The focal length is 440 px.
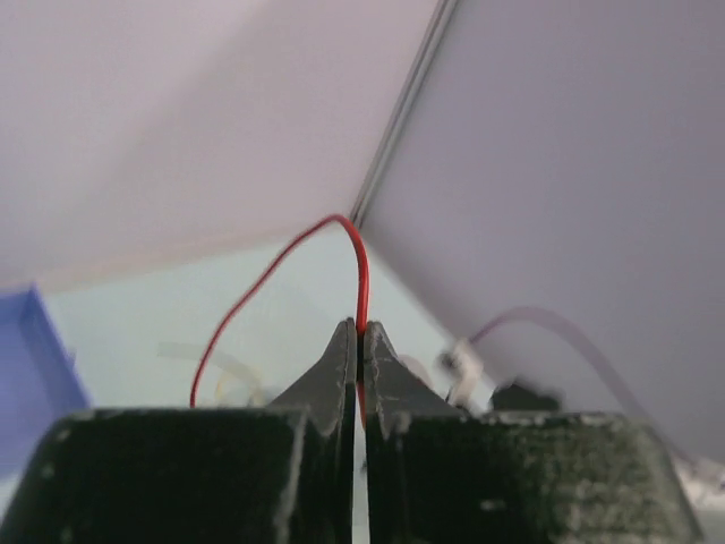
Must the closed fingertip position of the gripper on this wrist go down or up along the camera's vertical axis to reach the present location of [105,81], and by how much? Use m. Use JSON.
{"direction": "up", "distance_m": 0.266}

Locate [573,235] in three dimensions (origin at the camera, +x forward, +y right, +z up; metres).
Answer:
(0.772, 0.363, 0.071)

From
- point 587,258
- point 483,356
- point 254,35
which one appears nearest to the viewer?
point 254,35

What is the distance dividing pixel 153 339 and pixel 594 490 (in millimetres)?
759

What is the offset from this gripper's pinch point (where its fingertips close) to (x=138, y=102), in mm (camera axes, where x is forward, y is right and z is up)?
(453, -311, 255)

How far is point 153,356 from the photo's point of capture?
26.67 inches

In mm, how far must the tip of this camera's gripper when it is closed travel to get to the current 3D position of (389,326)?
755

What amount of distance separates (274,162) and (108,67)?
0.33 metres

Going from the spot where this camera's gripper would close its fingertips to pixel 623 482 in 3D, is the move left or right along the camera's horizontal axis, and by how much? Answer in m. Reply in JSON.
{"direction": "right", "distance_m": 0.020}

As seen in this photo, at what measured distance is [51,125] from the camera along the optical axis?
0.55 meters

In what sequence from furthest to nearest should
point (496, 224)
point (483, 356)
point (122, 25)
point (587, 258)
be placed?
point (483, 356) > point (496, 224) > point (587, 258) > point (122, 25)

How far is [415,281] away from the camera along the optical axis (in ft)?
3.51

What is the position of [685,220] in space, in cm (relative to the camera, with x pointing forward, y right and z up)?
(64.7, 47.2, 8.1)

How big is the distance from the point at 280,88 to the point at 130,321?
0.45 meters

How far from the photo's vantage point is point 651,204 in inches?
26.48

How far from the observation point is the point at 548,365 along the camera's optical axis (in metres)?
0.87

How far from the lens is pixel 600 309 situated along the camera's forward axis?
2.530 ft

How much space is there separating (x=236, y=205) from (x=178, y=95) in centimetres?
26.3

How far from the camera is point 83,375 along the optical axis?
62.1 cm

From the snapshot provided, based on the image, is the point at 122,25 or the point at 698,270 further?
the point at 698,270

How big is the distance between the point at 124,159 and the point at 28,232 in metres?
0.17

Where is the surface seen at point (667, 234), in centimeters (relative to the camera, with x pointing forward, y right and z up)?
(66.8, 46.0, 6.3)

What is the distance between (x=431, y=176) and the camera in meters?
0.96

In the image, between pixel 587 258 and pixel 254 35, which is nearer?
pixel 254 35

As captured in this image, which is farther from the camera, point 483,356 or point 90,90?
point 483,356

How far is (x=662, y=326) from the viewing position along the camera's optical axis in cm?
70.7

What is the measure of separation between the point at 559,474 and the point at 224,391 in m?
0.70
